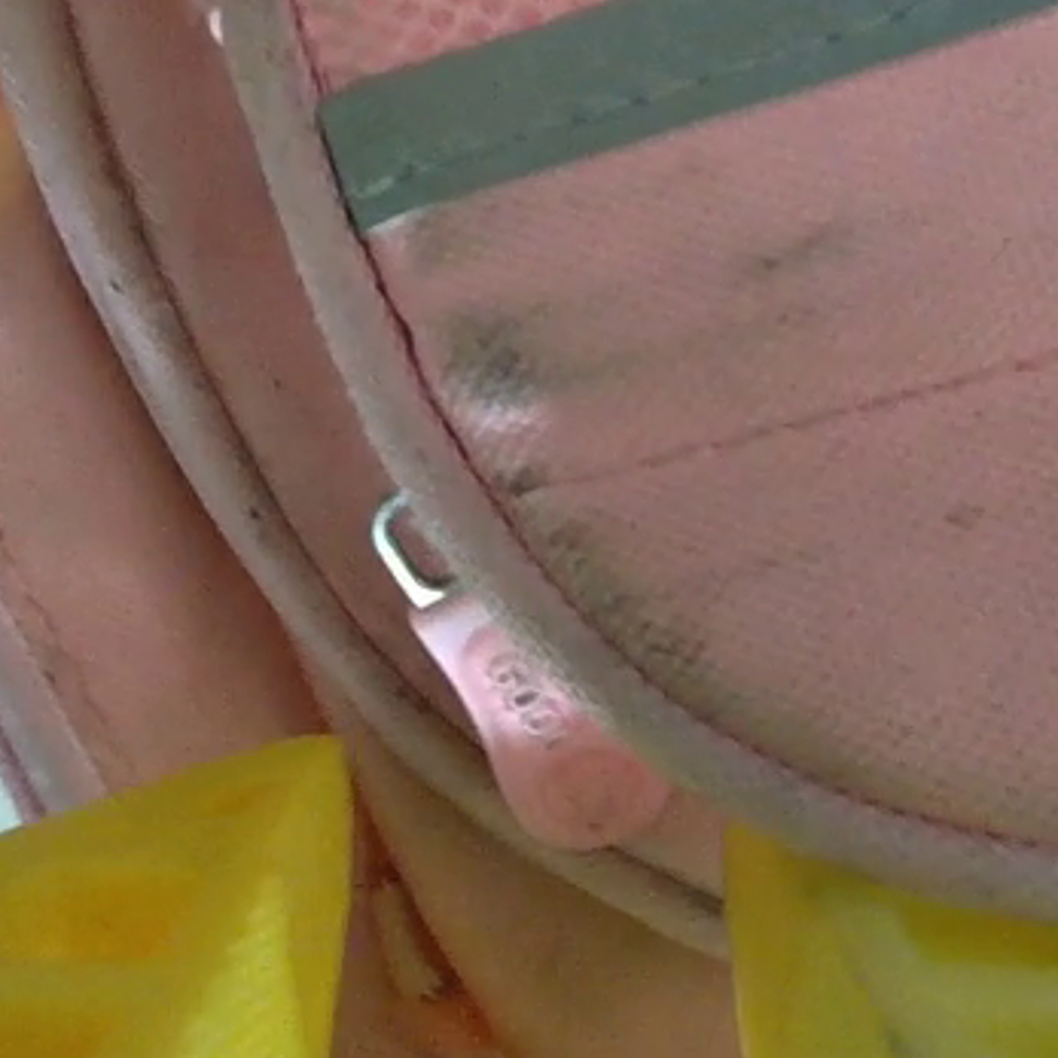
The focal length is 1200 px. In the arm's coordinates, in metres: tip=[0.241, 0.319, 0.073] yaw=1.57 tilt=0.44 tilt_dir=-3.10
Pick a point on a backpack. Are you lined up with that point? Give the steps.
Backpack: at (672, 242)
Going straight down, the gripper lands at: (538, 792)
Error right in the picture ≈ 0.008 m
Error up in the picture ≈ 0.042 m
Picture right, in the arm's axes = (cos(yaw), sin(yaw)) = (cos(1.57), sin(1.57)) = (0.001, 1.000)
Picture up, in the arm's axes = (-sin(yaw), cos(yaw)) = (-1.000, 0.001)
Move = error right · picture right + error up · picture up = 0.008 · (0.001, 1.000) + 0.042 · (-1.000, 0.001) = (-0.042, 0.008) m
Goal = tip + move = (0.241, 0.319) + (-0.042, 0.008) = (0.199, 0.327) m
Length of the move = √((-0.042)² + 0.008²) = 0.043 m
Lined up (within 0.02 m)? 0.043 ≥ 0.02, so no
